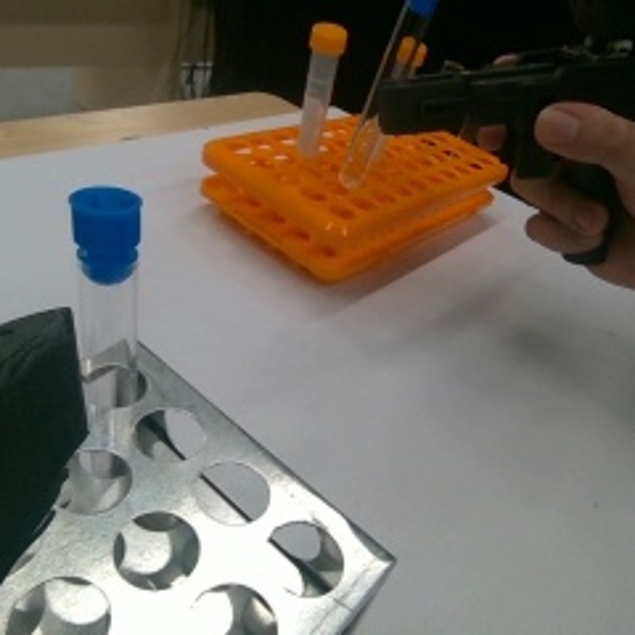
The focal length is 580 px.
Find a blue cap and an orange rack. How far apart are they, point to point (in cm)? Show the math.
Blue cap: at (104, 205), depth ≈ 13.3 cm
Orange rack: at (334, 226), depth ≈ 32.6 cm
Difference in the image plane ≈ 6.9 cm
Depth difference = 32.6 − 13.3 = 19.3 cm
Distance = √(difference in the image plane² + depth difference²) = √(6.9² + 19.3²) = 20.5 cm
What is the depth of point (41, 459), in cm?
7.8
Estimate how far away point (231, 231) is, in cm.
38.8
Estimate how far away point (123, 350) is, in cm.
15.8
